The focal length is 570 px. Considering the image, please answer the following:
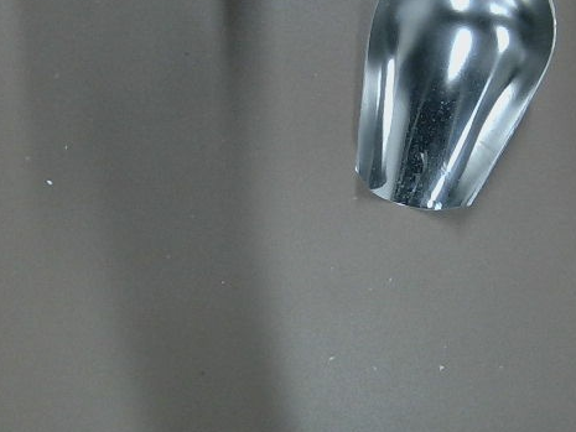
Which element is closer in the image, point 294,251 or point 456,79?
point 456,79

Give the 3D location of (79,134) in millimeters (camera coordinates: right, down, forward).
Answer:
(-124, -49, 351)

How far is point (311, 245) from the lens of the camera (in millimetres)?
349

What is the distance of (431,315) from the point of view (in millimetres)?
348

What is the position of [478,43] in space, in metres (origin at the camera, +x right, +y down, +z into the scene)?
(0.103, -0.093, 0.299)

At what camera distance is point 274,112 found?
0.341 meters

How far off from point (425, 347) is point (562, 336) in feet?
0.278

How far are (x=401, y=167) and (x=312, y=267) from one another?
0.082m

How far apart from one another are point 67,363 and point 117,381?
0.032 m

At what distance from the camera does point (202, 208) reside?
351mm

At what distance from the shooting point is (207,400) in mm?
364

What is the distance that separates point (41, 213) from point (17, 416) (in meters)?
0.128

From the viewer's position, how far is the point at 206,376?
1.189 feet

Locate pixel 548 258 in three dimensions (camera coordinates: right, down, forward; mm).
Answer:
(158, 26, 339)

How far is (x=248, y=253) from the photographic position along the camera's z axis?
0.352 meters

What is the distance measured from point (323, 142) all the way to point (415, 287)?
0.343ft

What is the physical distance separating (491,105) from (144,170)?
8.08 inches

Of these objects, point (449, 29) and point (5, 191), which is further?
point (5, 191)

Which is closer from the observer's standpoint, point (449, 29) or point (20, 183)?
point (449, 29)

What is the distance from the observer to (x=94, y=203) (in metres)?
0.355

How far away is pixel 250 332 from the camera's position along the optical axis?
0.357 meters
